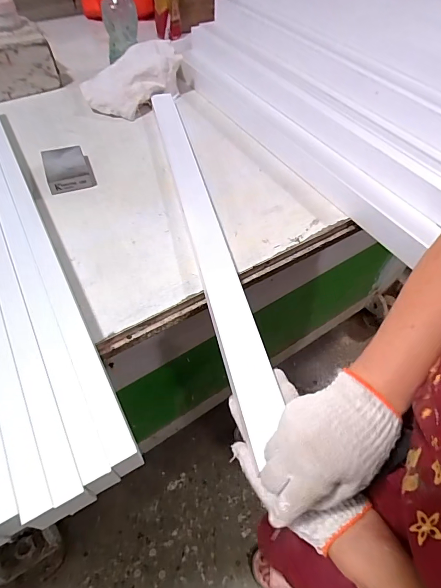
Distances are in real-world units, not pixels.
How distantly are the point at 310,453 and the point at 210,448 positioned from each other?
0.986m

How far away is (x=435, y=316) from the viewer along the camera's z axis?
304mm

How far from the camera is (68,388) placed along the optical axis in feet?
1.227

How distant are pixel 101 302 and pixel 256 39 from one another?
0.774m

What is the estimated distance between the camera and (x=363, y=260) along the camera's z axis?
118.5 cm

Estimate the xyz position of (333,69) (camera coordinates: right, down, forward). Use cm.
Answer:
(21.0, -42.0, 67.4)

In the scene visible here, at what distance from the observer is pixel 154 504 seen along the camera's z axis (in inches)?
43.11

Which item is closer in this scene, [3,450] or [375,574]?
[375,574]

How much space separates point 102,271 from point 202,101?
56.9 centimetres

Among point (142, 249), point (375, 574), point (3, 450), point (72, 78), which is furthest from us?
point (72, 78)

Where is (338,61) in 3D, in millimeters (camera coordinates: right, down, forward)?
(222, -438, 680)

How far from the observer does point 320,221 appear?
59.1 centimetres

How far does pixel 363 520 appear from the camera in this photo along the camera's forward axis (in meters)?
0.318

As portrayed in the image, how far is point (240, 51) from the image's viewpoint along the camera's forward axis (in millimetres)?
858

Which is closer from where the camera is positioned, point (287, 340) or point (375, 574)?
point (375, 574)

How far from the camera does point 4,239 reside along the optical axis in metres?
0.506

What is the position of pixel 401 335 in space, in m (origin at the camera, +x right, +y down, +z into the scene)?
(0.155, 0.036, 0.308)

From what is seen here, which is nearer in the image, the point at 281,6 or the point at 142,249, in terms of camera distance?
the point at 142,249

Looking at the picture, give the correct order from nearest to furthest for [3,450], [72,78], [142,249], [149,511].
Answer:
[3,450] → [142,249] → [72,78] → [149,511]

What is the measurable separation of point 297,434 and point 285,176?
49.9cm

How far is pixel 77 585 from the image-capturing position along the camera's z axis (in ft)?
3.211

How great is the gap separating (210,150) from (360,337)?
0.997m

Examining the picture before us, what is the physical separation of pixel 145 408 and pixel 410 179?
28.33 inches
